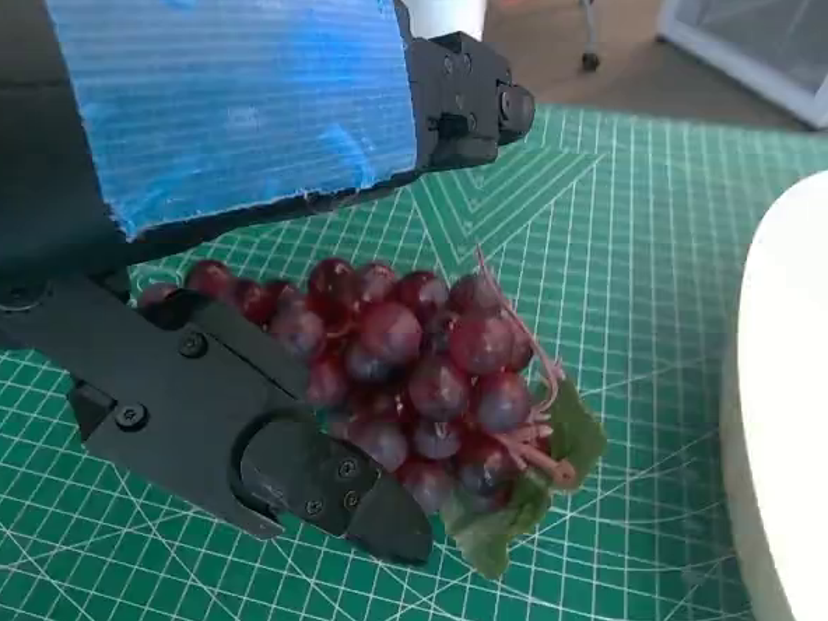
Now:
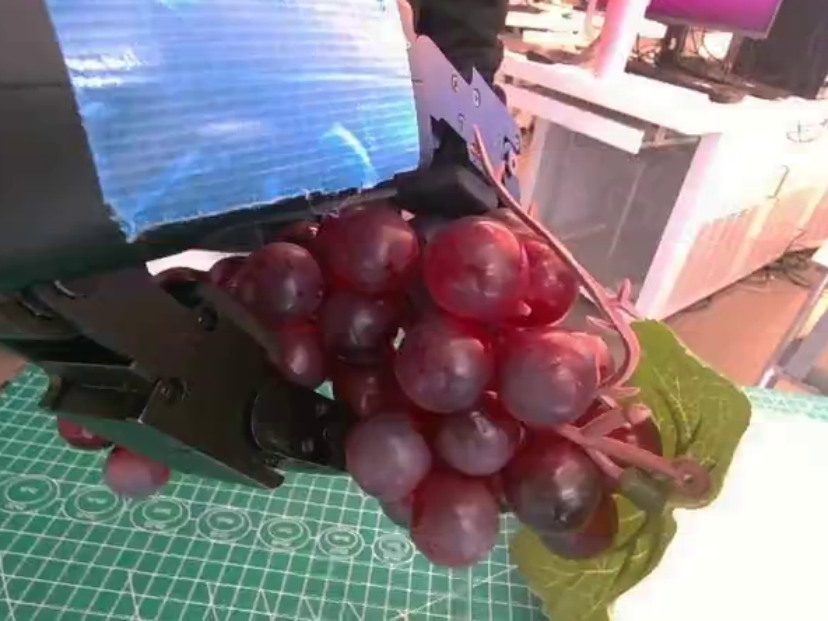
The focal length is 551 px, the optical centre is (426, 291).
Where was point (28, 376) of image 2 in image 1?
hidden
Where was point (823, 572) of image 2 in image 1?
out of view
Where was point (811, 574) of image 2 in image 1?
out of view
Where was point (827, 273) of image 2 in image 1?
out of view
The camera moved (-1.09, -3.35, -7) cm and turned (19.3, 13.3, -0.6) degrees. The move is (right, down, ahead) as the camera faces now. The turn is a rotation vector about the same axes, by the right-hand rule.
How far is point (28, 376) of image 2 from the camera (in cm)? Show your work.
Match in image 1: hidden, so can't triangulate
Estimated depth ≈ 33.0 cm
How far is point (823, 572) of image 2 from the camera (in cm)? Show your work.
Match in image 1: out of view, so can't triangulate
Estimated depth ≈ 29.5 cm
